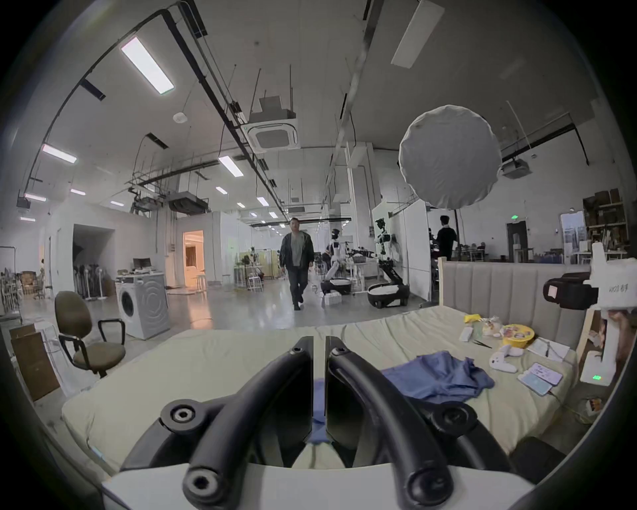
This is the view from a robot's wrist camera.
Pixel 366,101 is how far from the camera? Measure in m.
4.114 metres.
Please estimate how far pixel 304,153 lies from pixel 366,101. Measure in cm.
330.4 centimetres.
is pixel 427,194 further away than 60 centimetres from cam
Yes.
